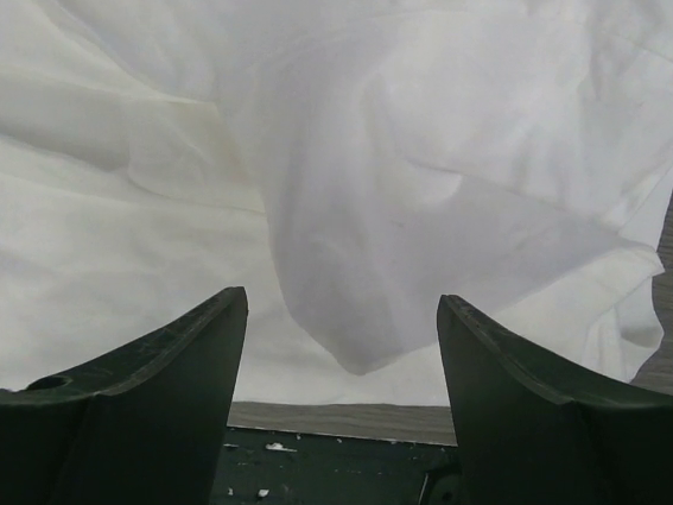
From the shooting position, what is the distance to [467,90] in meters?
0.22

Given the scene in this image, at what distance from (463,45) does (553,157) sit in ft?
0.23

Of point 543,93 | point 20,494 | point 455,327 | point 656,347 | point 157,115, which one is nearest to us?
point 20,494

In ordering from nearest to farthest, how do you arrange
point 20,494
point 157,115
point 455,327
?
1. point 20,494
2. point 455,327
3. point 157,115

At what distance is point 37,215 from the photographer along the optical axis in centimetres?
19.4

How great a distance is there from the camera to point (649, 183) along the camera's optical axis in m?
0.21

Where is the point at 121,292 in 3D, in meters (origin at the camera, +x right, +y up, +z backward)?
(-0.095, -0.018, -0.206)

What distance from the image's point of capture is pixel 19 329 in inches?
7.97

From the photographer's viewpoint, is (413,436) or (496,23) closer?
(496,23)

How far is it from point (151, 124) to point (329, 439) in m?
0.18

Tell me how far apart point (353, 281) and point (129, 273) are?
0.322 ft

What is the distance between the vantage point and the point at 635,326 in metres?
0.26

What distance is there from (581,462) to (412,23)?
0.20 m

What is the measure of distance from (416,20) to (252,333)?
0.530ft

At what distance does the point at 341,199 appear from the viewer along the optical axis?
0.21m

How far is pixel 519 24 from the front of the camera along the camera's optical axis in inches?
8.23

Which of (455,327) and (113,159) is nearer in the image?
(455,327)

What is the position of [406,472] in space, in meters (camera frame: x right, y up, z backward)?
(0.040, -0.125, -0.262)

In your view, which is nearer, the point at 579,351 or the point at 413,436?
the point at 579,351

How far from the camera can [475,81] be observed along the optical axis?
0.22m

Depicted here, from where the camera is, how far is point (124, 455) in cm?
7.2

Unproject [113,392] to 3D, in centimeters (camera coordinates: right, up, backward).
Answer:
(-3.4, -2.1, -7.1)

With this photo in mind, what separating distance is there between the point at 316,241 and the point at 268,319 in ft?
0.15
